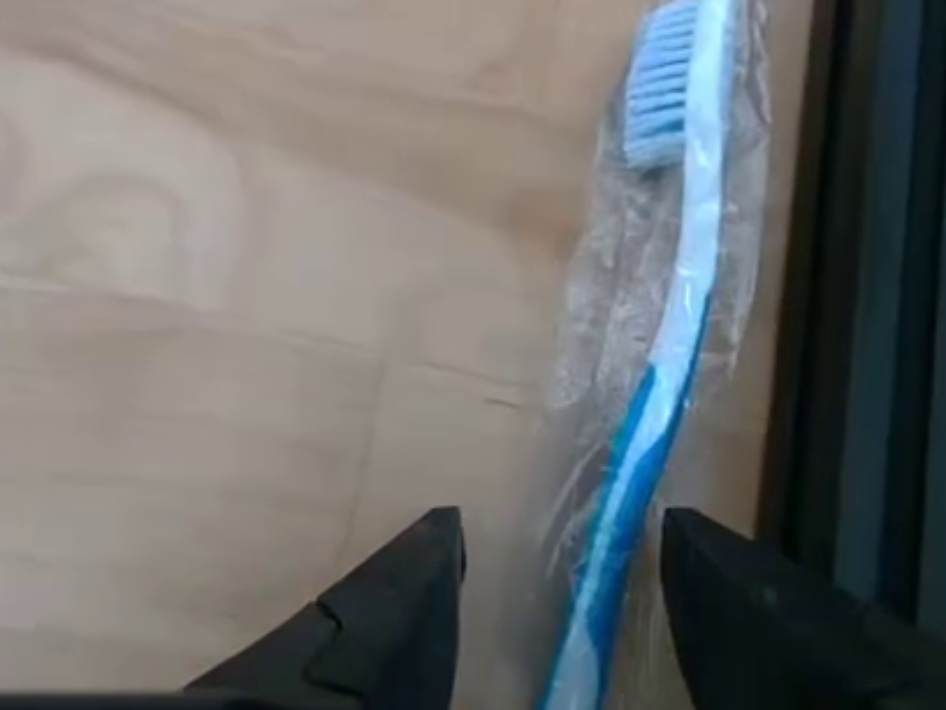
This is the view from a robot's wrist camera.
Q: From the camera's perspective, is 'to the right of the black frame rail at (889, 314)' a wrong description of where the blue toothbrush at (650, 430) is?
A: yes
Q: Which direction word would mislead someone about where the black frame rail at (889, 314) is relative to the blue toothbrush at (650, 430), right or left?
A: left
